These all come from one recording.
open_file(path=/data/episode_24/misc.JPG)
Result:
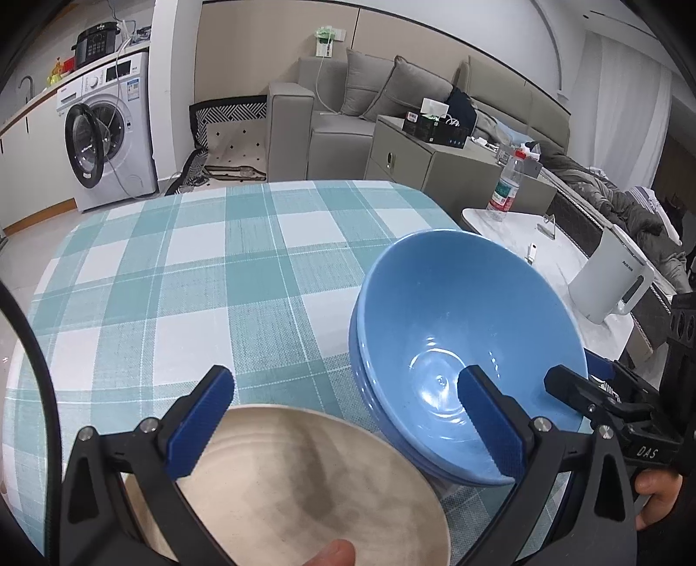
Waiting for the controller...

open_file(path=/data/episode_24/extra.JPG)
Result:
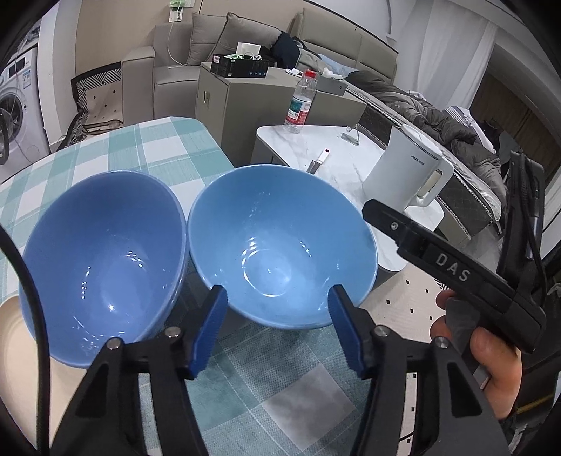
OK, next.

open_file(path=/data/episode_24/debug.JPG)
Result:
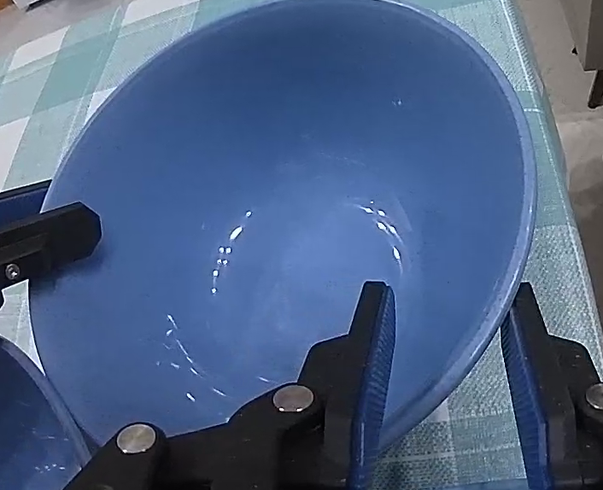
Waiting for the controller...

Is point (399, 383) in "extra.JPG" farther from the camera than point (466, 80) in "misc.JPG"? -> No.
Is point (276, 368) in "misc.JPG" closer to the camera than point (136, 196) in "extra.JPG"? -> No.
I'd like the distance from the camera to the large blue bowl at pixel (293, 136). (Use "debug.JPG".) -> 0.214 m.
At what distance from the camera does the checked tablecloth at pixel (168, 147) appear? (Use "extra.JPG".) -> 0.340 m.
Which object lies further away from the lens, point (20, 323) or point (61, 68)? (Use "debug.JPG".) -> Point (61, 68).
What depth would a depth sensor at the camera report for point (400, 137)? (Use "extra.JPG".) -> 0.425 m.
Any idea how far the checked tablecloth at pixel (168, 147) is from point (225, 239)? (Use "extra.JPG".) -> 0.259 m.
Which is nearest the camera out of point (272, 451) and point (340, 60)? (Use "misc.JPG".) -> Point (272, 451).
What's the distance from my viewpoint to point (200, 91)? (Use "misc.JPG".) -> 1.215 m.
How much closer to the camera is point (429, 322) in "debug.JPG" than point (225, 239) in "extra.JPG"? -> 0.044 m.
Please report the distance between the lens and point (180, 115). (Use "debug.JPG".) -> 0.209 m.
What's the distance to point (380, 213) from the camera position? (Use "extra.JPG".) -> 0.144 m.
